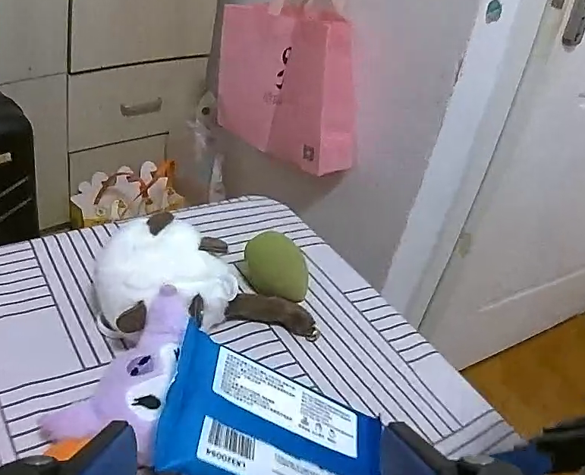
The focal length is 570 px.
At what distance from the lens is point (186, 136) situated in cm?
128.1

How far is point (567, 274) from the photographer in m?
1.381

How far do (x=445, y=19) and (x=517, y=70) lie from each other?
148 millimetres

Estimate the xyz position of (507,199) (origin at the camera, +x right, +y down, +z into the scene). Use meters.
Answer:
(0.387, -0.075, 0.975)

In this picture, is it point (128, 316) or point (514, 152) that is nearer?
point (128, 316)

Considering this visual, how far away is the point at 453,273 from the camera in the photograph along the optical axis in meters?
1.045

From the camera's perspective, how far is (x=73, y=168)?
1.204 metres

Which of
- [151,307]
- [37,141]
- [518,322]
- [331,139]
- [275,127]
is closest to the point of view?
[151,307]

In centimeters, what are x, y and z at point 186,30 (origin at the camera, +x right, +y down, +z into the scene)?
(-23.0, -46.8, 120.1)

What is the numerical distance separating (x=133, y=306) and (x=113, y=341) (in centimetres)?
4.4

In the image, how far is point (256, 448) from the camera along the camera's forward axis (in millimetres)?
252

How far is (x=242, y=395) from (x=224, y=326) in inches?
4.20

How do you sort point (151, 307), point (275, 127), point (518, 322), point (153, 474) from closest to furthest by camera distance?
1. point (153, 474)
2. point (151, 307)
3. point (275, 127)
4. point (518, 322)

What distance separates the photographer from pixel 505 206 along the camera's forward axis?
986 millimetres

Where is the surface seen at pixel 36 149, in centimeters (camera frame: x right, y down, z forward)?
(-53.7, -19.7, 111.3)

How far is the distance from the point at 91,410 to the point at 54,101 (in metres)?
0.982

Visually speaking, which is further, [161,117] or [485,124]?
[161,117]

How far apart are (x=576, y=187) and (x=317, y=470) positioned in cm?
105.7

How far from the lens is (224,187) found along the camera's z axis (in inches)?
52.08

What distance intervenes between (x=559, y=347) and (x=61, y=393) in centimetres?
155.2

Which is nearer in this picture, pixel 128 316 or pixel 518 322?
pixel 128 316

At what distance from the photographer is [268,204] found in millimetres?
516

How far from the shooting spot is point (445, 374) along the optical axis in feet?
1.253
